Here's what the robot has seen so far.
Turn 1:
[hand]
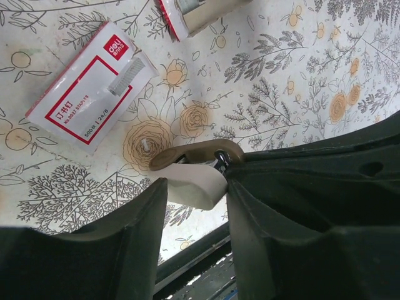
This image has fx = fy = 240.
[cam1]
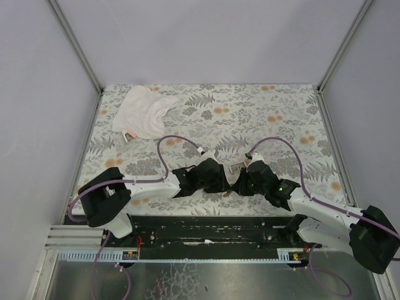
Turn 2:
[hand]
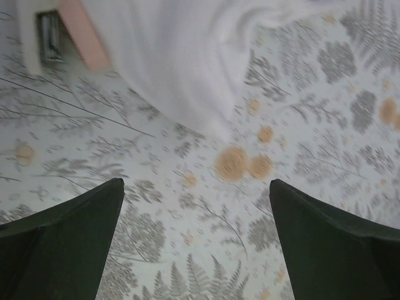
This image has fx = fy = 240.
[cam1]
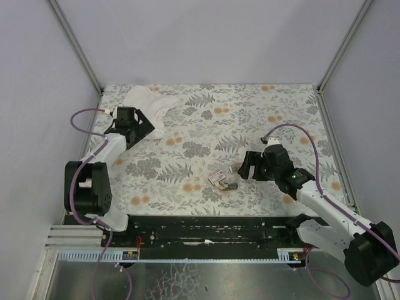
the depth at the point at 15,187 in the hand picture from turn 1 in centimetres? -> The camera depth at the point at 15,187 in the hand picture from turn 1 is 13.8 cm.
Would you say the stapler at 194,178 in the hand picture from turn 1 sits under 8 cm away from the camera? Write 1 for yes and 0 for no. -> 0
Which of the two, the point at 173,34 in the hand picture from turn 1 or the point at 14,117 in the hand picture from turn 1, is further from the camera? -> Comparing the point at 173,34 in the hand picture from turn 1 with the point at 14,117 in the hand picture from turn 1, the object at greater depth is the point at 173,34 in the hand picture from turn 1.
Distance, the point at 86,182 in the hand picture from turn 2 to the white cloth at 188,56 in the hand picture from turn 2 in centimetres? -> As the crow flies, the point at 86,182 in the hand picture from turn 2 to the white cloth at 188,56 in the hand picture from turn 2 is 14.2 cm.
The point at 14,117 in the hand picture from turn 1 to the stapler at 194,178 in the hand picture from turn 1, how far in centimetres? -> The stapler at 194,178 in the hand picture from turn 1 lies at a distance from the point at 14,117 in the hand picture from turn 1 of about 10.2 cm.
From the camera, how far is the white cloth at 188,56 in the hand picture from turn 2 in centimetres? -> The white cloth at 188,56 in the hand picture from turn 2 has a depth from the camera of 20.9 cm.
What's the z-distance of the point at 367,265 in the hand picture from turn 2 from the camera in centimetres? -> Looking through the camera, the point at 367,265 in the hand picture from turn 2 is about 6.3 cm away.
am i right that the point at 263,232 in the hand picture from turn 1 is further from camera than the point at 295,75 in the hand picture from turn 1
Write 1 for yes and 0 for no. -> 0
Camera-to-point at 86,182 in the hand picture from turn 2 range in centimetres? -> In camera coordinates, the point at 86,182 in the hand picture from turn 2 has a depth of 21.3 cm.
